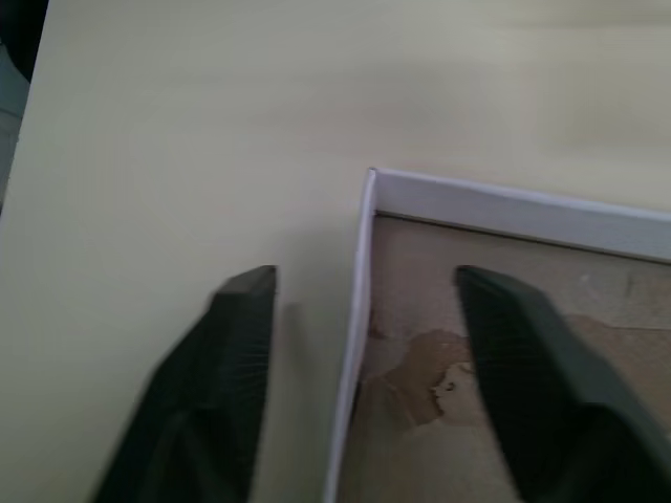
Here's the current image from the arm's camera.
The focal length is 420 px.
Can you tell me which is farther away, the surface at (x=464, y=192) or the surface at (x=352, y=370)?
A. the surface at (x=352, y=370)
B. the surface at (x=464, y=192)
B. the surface at (x=464, y=192)
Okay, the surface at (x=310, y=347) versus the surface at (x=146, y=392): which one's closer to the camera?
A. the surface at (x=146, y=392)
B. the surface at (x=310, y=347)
A. the surface at (x=146, y=392)
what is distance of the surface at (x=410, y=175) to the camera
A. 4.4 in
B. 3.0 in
A. 4.4 in
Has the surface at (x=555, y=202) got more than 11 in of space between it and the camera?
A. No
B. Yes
A. No
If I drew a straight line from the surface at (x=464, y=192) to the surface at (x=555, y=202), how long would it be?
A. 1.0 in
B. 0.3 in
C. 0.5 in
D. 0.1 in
A. 1.0 in
